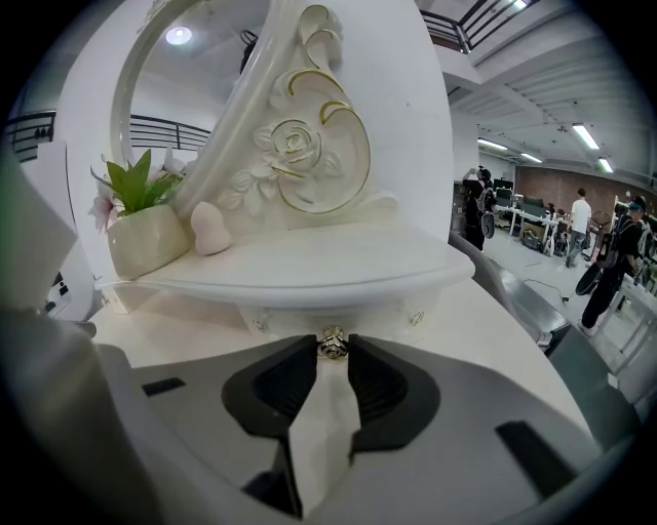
[INFO] depth separation the spot at pixel x=305, y=295 to the small drawer near x=344, y=311 (inches): 1.3
[INFO] the spot at pixel x=323, y=150 to the spot at pixel x=424, y=297 depth separation (inches): 1.6
[INFO] straight-line distance the small drawer near x=344, y=311 to the metal drawer knob near x=331, y=345 (inches): 1.0
[INFO] distance between the spot at pixel x=419, y=341 and the spot at pixel x=253, y=272 (inches): 6.2
[INFO] depth of the metal drawer knob near x=331, y=345 (inches): 4.1
[INFO] the spot at pixel x=236, y=284 depth value (inches): 3.4
[INFO] additional distance the spot at pixel x=436, y=338 beyond the spot at pixel x=253, y=272 (inches): 1.2
[INFO] camera range to the spot at pixel x=419, y=341 (inches): 5.1
